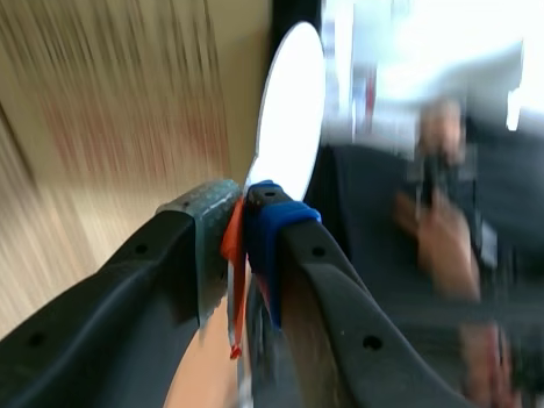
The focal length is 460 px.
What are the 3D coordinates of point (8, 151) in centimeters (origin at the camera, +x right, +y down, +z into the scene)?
(-10.0, -2.0, 17.4)

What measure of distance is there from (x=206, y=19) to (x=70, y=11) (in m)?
0.042

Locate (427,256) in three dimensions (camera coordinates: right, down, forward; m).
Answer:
(0.262, 0.088, 0.764)

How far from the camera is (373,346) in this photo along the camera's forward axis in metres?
0.066

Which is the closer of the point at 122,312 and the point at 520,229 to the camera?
the point at 122,312

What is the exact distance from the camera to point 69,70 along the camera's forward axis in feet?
0.482

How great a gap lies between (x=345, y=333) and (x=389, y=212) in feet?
2.436

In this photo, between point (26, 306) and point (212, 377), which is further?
point (212, 377)

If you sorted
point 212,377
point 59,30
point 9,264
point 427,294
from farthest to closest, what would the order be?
point 427,294, point 212,377, point 9,264, point 59,30

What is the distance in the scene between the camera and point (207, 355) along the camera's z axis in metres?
0.485

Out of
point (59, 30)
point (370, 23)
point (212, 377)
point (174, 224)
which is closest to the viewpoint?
point (174, 224)

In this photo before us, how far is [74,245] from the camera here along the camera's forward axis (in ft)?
0.737

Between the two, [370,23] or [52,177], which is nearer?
[52,177]

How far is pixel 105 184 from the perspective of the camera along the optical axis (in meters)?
0.180

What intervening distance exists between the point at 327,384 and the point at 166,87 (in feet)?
0.359

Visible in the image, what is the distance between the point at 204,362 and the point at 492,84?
2.351m

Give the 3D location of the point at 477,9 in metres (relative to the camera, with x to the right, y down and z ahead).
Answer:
(1.033, -0.978, 2.208)

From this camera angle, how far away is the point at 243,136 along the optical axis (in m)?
0.151

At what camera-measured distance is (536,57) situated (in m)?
2.179

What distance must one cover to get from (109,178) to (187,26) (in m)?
0.073

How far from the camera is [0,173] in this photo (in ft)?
0.562

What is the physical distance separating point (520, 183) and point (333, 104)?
1677 millimetres

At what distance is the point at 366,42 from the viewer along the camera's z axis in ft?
7.764
